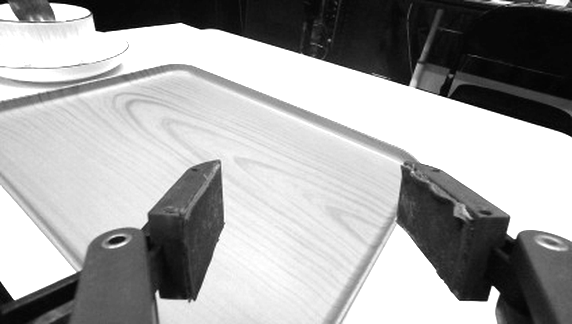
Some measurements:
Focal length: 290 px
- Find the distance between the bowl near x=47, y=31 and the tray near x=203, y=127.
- 226mm
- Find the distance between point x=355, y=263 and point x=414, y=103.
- 321mm
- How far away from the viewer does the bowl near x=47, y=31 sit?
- 344mm
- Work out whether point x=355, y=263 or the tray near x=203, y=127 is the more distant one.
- the tray near x=203, y=127
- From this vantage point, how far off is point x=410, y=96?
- 457mm
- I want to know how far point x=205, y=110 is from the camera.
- 350mm
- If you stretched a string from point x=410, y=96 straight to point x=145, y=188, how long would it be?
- 400mm
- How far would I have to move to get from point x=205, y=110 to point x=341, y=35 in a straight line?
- 1822mm
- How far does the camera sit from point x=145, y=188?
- 232mm
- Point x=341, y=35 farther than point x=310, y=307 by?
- 1765mm
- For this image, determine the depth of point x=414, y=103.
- 436mm
